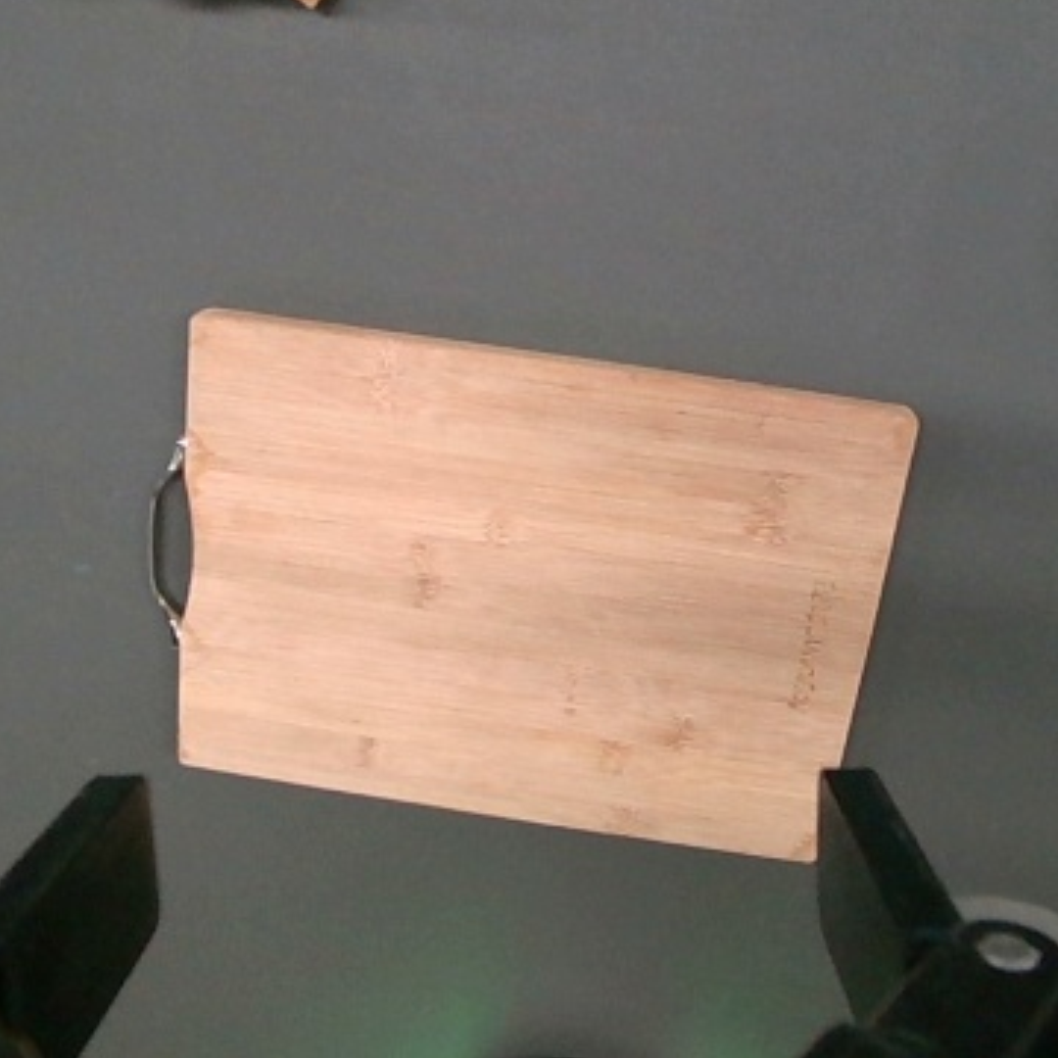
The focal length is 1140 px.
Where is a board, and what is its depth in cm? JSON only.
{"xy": [504, 580], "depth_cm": 54.0}
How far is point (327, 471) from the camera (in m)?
0.531
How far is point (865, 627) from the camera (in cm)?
53.4
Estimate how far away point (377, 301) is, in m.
0.519
